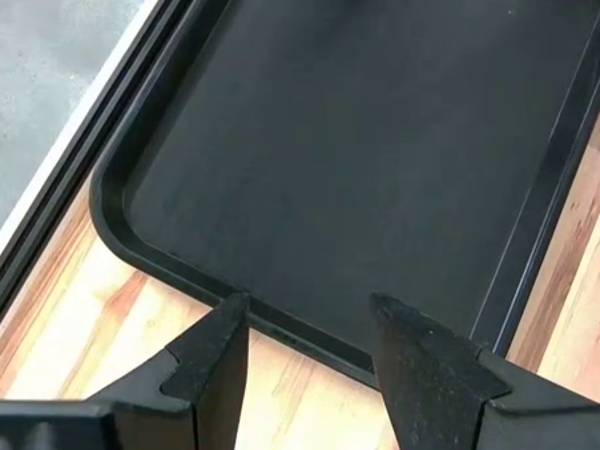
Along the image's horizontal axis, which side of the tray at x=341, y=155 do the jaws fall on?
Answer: left
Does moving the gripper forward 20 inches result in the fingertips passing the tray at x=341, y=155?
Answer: yep
